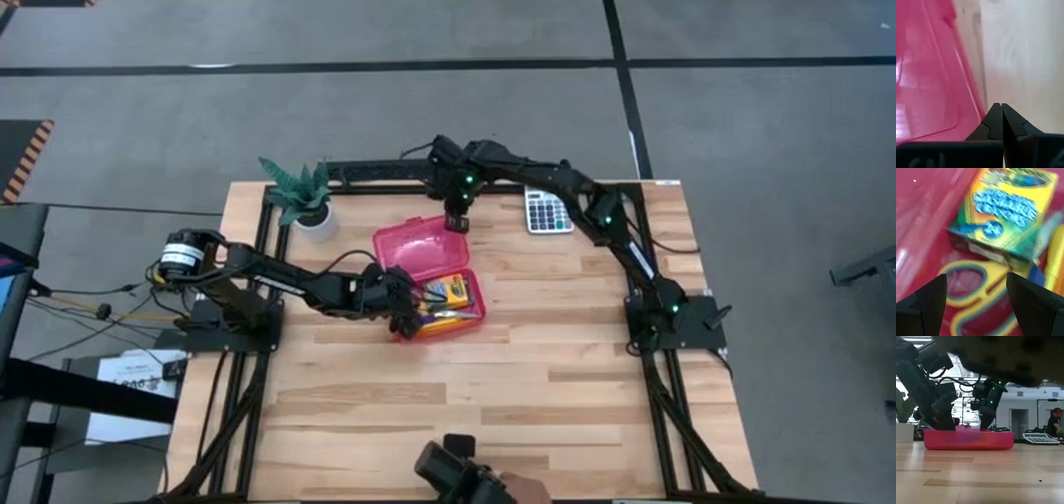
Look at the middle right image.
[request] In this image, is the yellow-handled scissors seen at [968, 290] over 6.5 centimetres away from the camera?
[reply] Yes
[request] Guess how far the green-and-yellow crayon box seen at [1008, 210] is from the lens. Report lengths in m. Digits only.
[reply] 0.132
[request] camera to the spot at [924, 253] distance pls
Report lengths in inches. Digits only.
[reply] 5.8
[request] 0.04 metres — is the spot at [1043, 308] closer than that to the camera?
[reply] No
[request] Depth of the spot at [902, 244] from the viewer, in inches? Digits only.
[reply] 5.8
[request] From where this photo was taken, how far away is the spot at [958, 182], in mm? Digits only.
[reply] 182
